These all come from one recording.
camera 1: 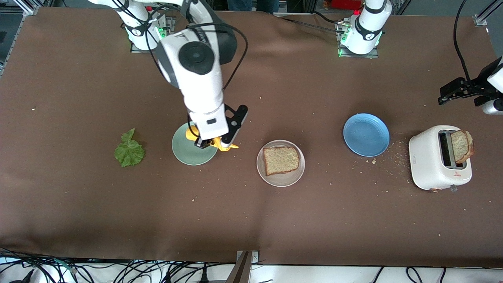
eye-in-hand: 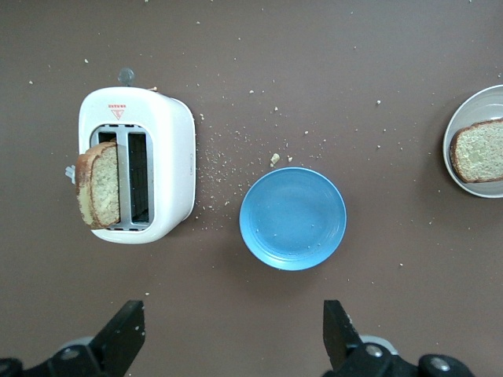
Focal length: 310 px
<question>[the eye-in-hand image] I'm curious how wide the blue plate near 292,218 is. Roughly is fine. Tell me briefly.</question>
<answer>The blue plate near 292,218 is roughly 20 centimetres across.</answer>
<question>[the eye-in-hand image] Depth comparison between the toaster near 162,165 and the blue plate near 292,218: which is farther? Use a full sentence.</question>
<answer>In terms of distance to the camera, between the toaster near 162,165 and the blue plate near 292,218 the larger belongs to the blue plate.</answer>
